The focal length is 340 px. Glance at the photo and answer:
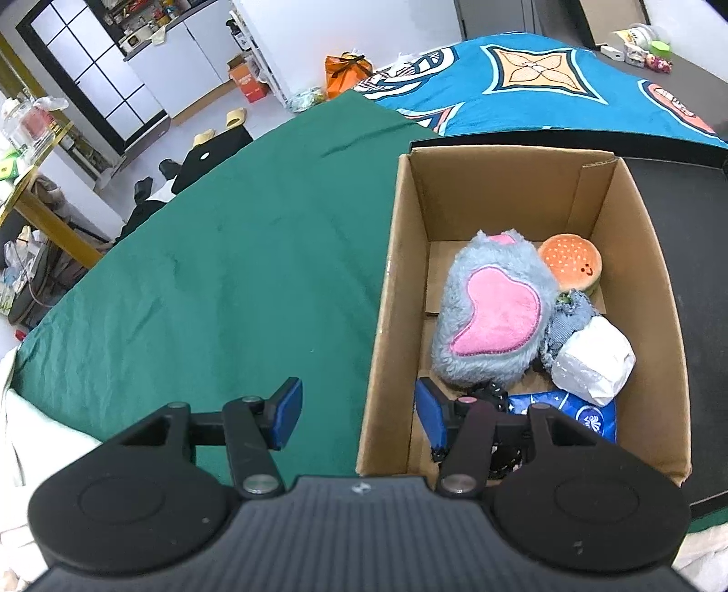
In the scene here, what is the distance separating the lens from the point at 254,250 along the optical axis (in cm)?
37.2

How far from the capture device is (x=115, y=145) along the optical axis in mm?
2226

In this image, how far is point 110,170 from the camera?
220.1cm

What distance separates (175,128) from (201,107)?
262 mm

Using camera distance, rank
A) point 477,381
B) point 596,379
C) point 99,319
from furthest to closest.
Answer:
point 99,319 > point 477,381 > point 596,379

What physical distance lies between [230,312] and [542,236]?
0.304 m

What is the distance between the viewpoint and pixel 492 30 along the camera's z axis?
1.024 meters

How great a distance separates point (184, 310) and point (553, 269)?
38.0 cm

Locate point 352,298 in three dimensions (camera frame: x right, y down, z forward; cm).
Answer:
(-0.7, -0.4, 29.5)

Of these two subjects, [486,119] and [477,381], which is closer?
[477,381]

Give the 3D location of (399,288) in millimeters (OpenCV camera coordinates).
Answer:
(20, -8, 171)

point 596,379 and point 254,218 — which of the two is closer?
point 596,379

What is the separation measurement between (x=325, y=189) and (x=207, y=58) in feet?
7.632

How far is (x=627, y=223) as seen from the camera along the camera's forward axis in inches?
6.09

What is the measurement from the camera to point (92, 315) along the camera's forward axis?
45.1 centimetres

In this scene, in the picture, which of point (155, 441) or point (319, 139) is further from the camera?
point (319, 139)

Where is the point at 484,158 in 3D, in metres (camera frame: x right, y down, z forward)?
(0.079, -0.092, 0.190)

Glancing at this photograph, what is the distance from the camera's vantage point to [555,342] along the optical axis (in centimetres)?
17.1

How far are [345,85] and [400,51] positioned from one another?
1.311ft

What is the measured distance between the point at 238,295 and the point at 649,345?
359mm

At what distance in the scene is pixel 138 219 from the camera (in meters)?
1.005

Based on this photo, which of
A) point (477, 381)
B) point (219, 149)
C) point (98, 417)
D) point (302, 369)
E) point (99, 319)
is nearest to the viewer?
point (477, 381)

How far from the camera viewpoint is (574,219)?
0.211 metres
